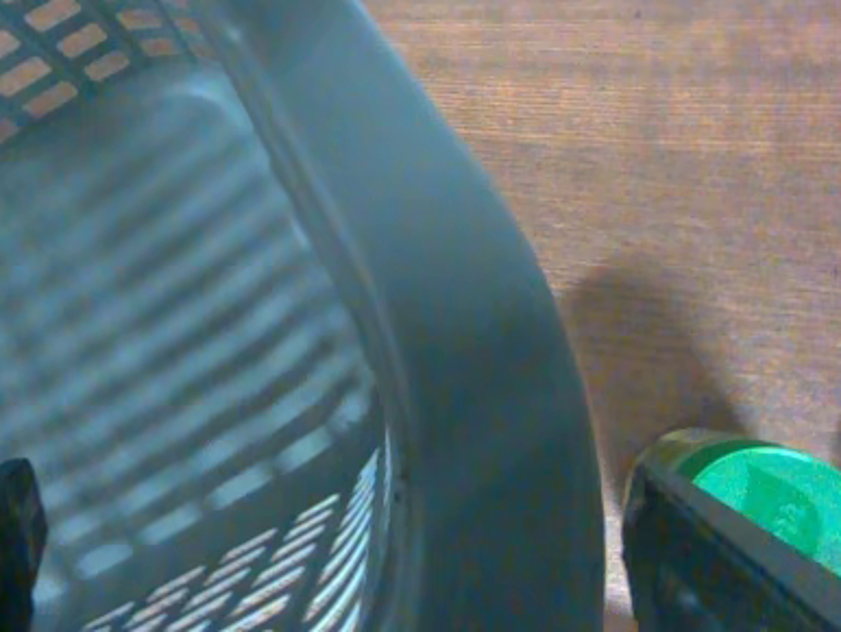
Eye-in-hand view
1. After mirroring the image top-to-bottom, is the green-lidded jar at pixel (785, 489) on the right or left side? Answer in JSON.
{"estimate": "right"}
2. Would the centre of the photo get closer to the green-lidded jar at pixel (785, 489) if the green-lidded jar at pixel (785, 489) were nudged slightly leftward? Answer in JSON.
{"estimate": "yes"}
